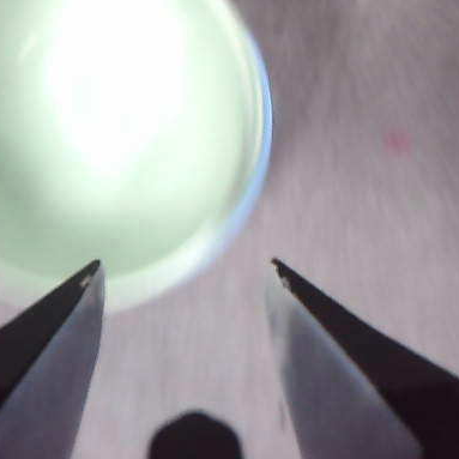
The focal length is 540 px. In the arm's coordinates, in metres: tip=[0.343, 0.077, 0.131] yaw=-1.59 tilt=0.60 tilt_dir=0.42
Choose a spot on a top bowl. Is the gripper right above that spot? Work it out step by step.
Top bowl: at (77, 88)
Spot straight below the gripper: (257, 269)
Error right in the image ≈ -0.080 m
Error up in the image ≈ 0.082 m
Image right, in the arm's axes = (cos(yaw), sin(yaw)) = (cos(-1.59), sin(-1.59)) = (-0.019, -1.000)
Image up, in the arm's axes = (-sin(yaw), cos(yaw)) = (1.000, -0.019)
Move = error right · image right + error up · image up = -0.080 · (-0.019, -1.000) + 0.082 · (1.000, -0.019) = (0.084, 0.078) m
New position = tip + move = (0.343, 0.077) + (0.084, 0.078) = (0.427, 0.155) m
Length of the move = √(0.084² + 0.078²) = 0.115 m
Lined up (within 0.02 m)? 0.115 ≥ 0.02, so no
